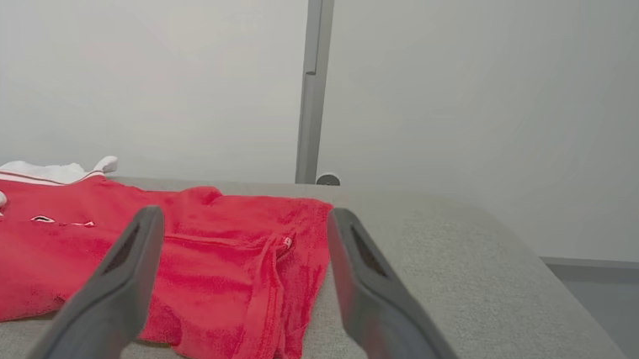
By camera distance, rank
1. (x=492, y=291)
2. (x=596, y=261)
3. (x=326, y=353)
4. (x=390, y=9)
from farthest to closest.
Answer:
(x=596, y=261), (x=390, y=9), (x=492, y=291), (x=326, y=353)

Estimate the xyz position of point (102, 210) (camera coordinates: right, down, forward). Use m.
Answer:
(-0.209, 0.032, 0.372)

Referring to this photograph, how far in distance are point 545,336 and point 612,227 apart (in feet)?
2.275

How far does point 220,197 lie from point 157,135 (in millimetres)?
333

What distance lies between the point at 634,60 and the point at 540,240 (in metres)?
0.366

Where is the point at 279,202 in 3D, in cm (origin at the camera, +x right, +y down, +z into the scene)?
(-3.8, 2.2, 38.5)

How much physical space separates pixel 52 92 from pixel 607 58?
904 mm

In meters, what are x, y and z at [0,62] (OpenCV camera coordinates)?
(-0.505, -0.184, 0.559)

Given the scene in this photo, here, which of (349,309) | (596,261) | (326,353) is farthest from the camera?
(596,261)

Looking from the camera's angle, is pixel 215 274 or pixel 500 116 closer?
pixel 215 274

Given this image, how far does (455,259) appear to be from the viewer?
0.406 m

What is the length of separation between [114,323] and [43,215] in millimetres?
359

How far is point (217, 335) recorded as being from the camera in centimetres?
24.7

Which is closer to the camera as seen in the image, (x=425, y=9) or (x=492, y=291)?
(x=492, y=291)

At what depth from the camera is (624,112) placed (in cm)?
78.3

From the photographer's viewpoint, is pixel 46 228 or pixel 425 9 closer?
pixel 46 228

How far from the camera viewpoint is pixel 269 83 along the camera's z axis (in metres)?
0.637

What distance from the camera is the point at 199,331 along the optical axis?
245 millimetres

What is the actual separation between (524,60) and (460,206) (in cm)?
34.4

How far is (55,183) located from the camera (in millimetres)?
421

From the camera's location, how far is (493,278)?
0.392m

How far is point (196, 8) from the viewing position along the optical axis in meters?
0.568

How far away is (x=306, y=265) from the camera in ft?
1.127
